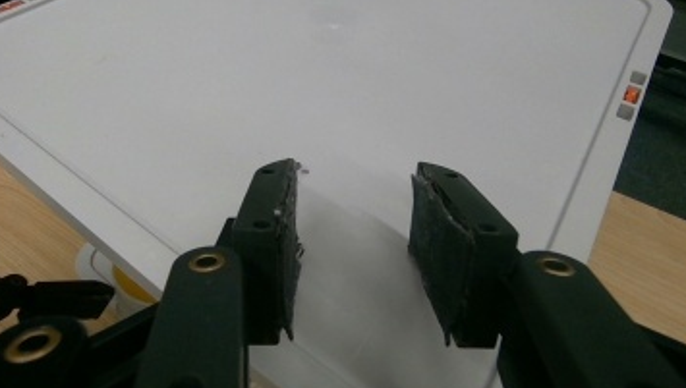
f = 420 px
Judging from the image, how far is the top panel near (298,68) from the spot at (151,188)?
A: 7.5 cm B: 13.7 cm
A
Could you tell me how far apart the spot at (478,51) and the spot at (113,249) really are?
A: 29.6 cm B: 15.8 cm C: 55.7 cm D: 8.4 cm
B
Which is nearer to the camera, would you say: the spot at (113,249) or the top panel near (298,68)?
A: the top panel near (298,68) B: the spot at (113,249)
B
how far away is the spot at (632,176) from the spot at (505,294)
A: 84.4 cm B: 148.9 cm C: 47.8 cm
B
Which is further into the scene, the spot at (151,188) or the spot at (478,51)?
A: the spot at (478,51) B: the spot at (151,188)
A
